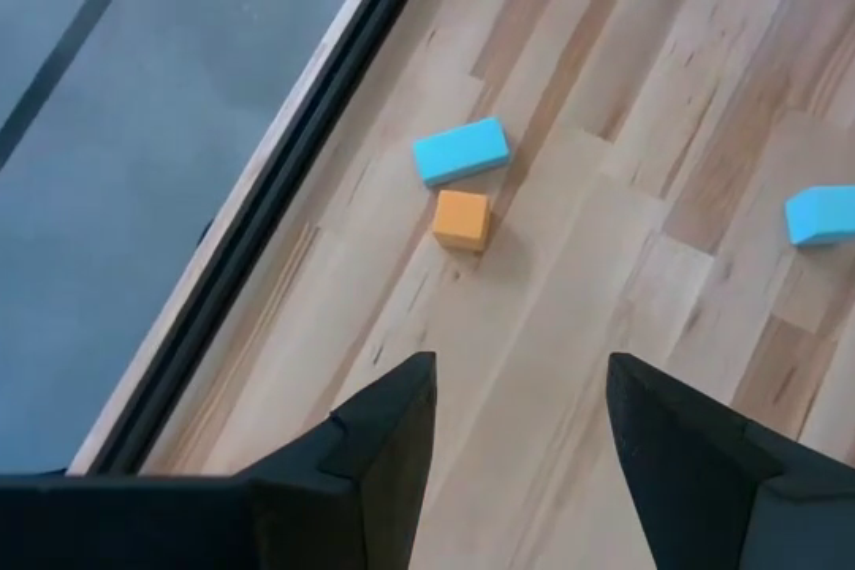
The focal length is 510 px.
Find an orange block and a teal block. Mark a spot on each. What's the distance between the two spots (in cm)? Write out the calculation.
Orange block: pixel (461, 217), depth ≈ 31.9 cm
Teal block: pixel (461, 151), depth ≈ 34.3 cm
Gap across the image ≈ 4.8 cm
Depth gap = 34.3 − 31.9 = 2.4 cm
Distance = √(gap across the image² + depth gap²) = √(4.8² + 2.4²) = 5.4 cm
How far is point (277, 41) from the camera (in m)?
1.392
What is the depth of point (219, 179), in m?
1.339
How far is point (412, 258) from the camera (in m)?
0.348
